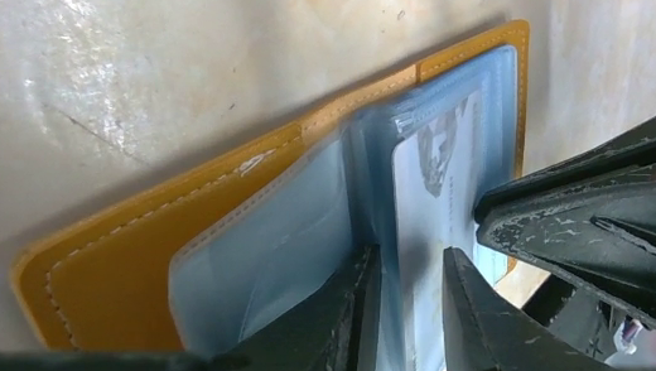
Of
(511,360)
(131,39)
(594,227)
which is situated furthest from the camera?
(594,227)

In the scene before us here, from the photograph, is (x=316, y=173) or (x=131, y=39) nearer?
(x=131, y=39)

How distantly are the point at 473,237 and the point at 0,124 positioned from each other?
13.7 centimetres

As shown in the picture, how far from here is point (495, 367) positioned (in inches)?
2.59

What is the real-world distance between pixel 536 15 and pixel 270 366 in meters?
0.174

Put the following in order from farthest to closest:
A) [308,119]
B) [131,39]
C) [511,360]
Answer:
[308,119], [131,39], [511,360]

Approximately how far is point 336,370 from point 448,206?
0.280ft

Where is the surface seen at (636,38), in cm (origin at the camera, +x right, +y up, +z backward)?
(17.4, 8.4, -28.7)

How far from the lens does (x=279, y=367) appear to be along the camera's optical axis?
71mm

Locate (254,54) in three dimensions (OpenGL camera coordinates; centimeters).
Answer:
(-1.4, 2.6, -11.3)

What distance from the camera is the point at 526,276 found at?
0.250 metres

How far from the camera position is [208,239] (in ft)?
0.367

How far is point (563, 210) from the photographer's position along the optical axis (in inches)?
6.16

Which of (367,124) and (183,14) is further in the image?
(367,124)

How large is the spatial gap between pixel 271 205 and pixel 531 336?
0.063 meters

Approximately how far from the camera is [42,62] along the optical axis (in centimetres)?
8.7

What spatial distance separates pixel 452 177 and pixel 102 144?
0.315 feet

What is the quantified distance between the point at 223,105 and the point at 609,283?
13.5cm

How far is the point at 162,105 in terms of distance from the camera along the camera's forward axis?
0.334 ft

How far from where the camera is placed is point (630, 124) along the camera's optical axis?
0.319m

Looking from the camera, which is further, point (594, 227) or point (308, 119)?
point (594, 227)

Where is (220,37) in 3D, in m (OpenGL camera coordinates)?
(-0.020, 0.028, -0.107)

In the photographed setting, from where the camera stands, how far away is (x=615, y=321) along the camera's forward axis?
1.207 feet
